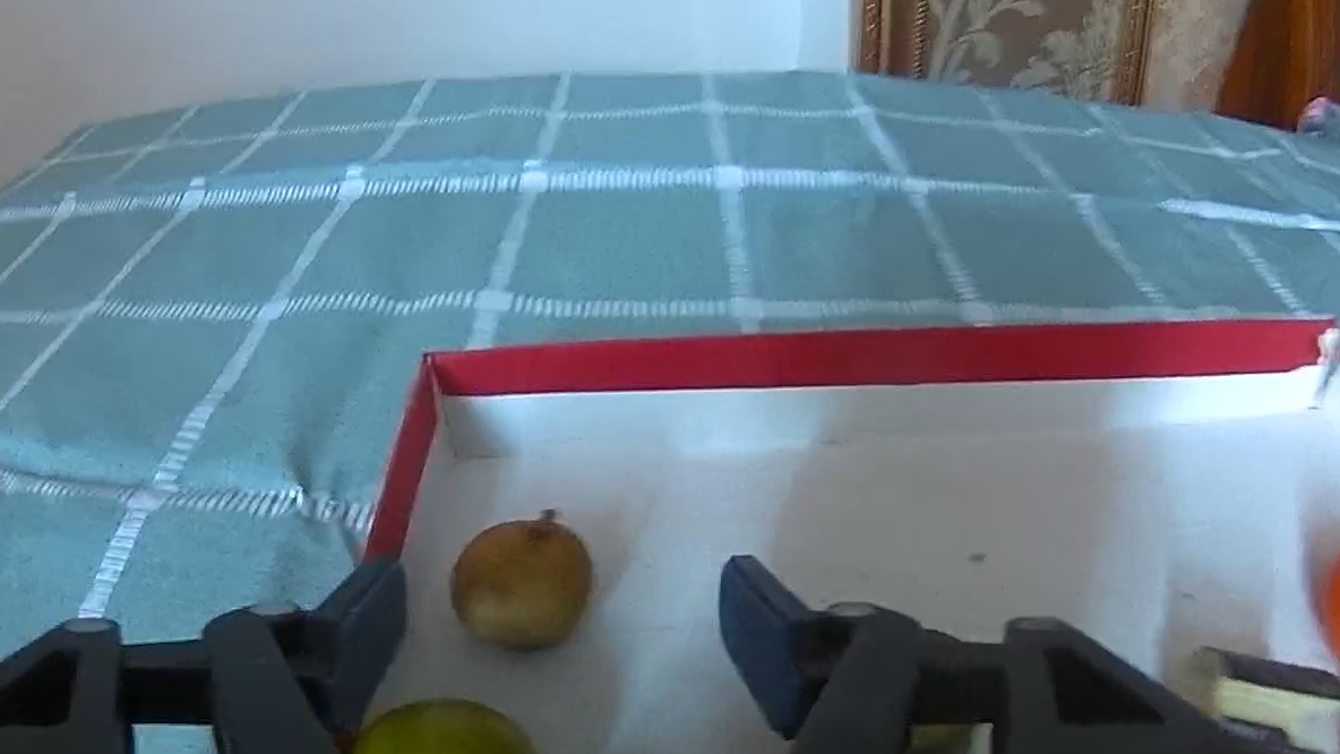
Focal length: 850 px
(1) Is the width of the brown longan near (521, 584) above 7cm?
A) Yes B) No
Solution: B) No
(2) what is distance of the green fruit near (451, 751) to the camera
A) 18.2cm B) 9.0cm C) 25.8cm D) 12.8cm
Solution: D) 12.8cm
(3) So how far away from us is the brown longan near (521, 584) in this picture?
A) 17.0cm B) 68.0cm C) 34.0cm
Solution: A) 17.0cm
